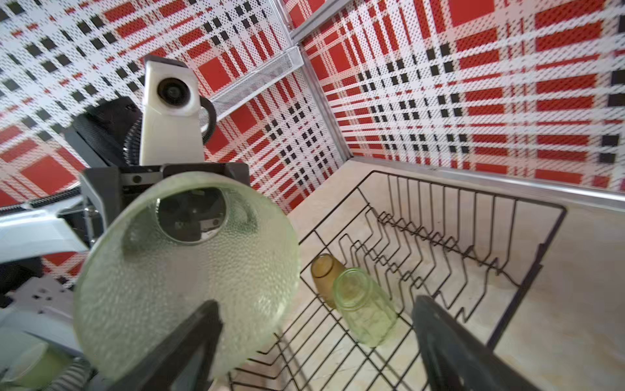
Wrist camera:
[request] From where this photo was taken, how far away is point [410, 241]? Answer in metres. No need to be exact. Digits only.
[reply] 0.48
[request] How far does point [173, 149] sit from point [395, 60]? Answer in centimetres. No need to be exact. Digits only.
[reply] 55
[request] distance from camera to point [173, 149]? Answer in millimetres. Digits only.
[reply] 186
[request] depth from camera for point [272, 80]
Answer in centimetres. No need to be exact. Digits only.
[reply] 69
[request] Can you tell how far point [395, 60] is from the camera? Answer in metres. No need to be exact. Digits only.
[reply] 0.54
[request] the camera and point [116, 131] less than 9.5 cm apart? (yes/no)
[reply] No.
